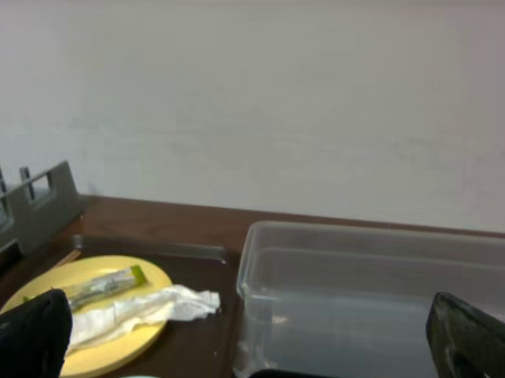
### Find the offset of the yellow plate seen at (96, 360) from the fingertip point, expressed in the gripper frame.
A: right 0.146 m, up 0.229 m and forward 0.181 m B: right 0.146 m, down 0.229 m and forward 0.181 m C: left 0.146 m, down 0.229 m and forward 0.181 m D: left 0.146 m, up 0.229 m and forward 0.181 m
C

